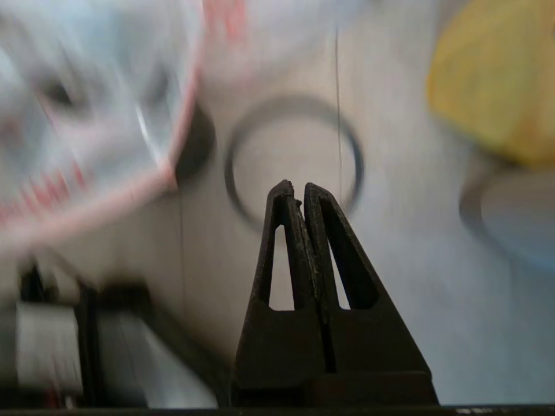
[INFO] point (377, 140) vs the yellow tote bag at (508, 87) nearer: yellow tote bag at (508, 87)
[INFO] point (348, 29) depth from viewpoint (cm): 68.1
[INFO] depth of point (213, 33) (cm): 61.5
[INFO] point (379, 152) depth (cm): 68.2
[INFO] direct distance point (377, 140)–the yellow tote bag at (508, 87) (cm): 22.2
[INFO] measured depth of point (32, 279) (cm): 49.7
